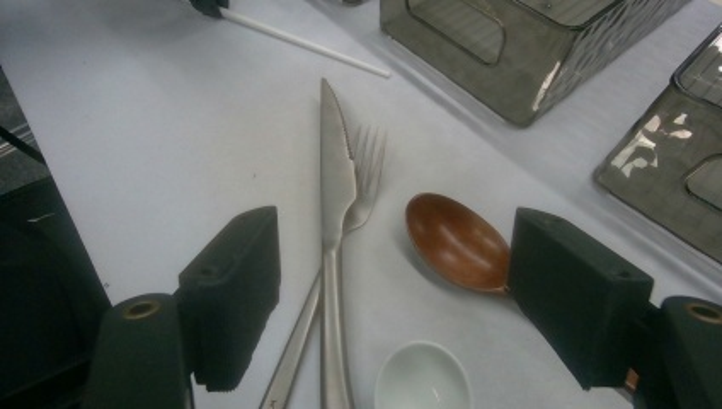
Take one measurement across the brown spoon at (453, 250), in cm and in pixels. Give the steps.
True size ≈ 3.7 cm
Endpoints: (438, 271), (479, 216)
Size in pixels = sqrt((479 - 438)^2 + (271 - 216)^2) = 69 px
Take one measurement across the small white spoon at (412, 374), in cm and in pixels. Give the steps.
True size ≈ 3.8 cm
Endpoints: (378, 374), (465, 374)
Size in pixels = 465 - 378 = 87 px
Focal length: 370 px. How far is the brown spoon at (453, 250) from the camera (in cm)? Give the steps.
Depth = focal length * true size / size in pixels = 370 * 3.7 / 69 = 19.8 cm
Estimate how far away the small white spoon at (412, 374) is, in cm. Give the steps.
Depth = focal length * true size / size in pixels = 370 * 3.8 / 87 = 16.2 cm
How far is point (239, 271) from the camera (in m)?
0.073
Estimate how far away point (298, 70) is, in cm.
28.6
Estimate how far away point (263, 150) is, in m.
0.248
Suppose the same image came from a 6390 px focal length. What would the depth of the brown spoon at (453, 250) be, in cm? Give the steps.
Depth = focal length * true size / size in pixels = 6390 * 3.7 / 69 = 342.7 cm
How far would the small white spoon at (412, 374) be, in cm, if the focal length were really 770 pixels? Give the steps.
Depth = focal length * true size / size in pixels = 770 * 3.8 / 87 = 33.6 cm
